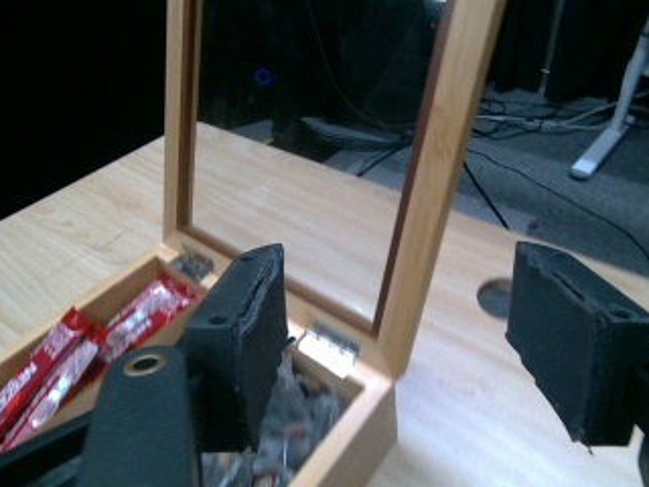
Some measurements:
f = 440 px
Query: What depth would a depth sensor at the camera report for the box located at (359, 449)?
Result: 10 inches or so.
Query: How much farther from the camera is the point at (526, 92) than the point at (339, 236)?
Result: Looks like 68 inches.
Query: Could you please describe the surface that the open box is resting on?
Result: It is resting on a light-coloured wooden tabletop.
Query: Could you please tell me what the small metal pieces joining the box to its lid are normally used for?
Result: Letting the lid swing open and shut
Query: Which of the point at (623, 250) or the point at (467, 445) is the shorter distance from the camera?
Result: I'd say the point at (467, 445).
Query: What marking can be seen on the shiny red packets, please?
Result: White lettering
